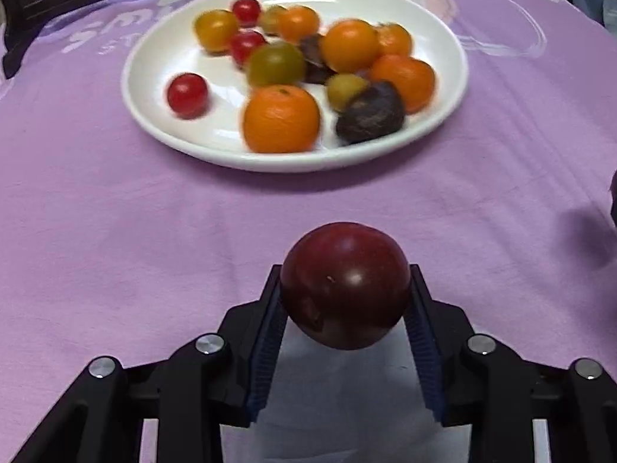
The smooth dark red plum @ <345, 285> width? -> 36mm
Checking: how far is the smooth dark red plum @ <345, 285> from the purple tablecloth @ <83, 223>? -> 184mm
